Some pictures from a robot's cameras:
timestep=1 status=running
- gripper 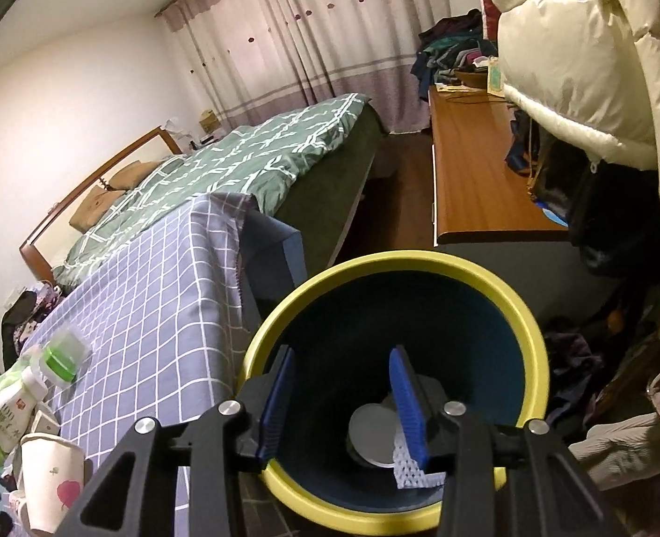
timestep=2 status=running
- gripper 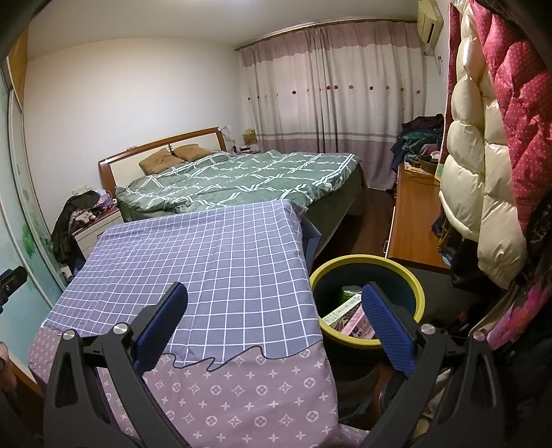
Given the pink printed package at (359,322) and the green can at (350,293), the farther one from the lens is the green can.
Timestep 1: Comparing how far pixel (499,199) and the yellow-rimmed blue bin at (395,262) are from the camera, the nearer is the yellow-rimmed blue bin at (395,262).
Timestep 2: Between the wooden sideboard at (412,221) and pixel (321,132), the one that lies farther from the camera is pixel (321,132).
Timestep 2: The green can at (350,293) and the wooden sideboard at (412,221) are 62.0 cm apart.
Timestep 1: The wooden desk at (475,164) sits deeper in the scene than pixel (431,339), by 31.9 cm.
